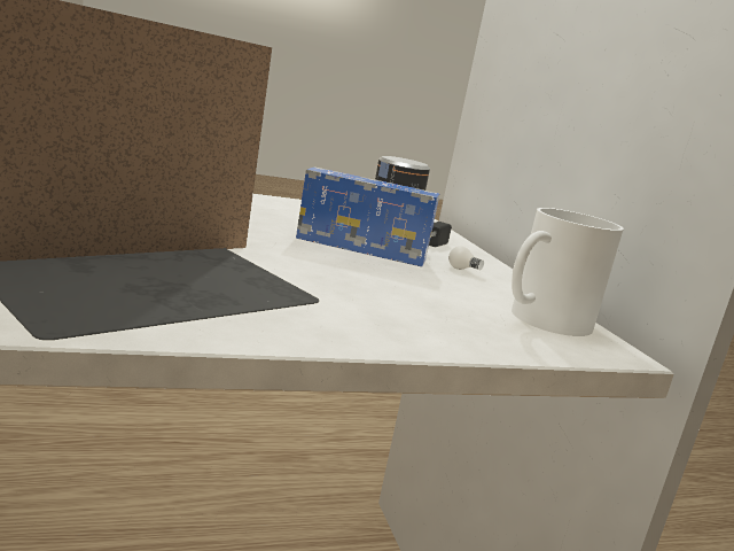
Depth check: is the mug near (564, 271) in front of the spot at (1, 24) from the camera's point of view? Return a boolean.
=> False
Depth to the plug near (439, 234), please. Give it in cm.
=> 91.2
Which is closer: the bulb near (463, 258), the spot at (139, 233)?
=> spot at (139, 233)
